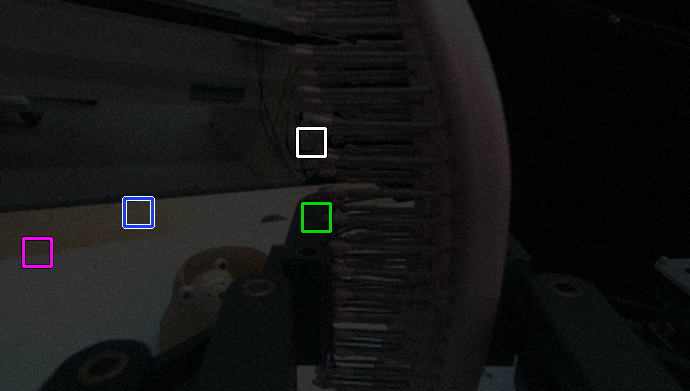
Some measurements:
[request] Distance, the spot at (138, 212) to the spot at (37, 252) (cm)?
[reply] 11 cm.
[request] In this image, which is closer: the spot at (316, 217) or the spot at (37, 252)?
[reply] The spot at (316, 217).
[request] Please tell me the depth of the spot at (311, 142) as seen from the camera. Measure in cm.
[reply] 202 cm.
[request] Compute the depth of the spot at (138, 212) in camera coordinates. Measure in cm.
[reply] 46 cm.
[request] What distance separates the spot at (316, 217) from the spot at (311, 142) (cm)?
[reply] 195 cm.
